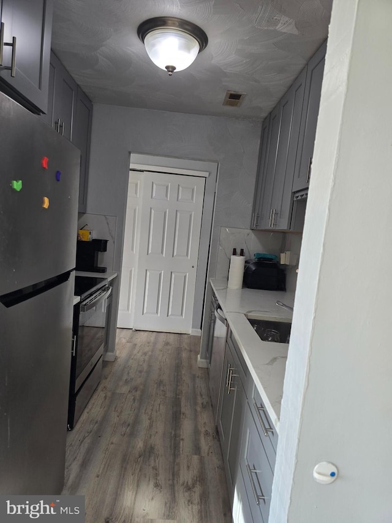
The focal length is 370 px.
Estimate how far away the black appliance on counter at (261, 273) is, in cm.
338.1
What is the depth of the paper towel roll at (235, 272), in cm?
330.7
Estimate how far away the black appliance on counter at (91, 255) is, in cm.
332.6
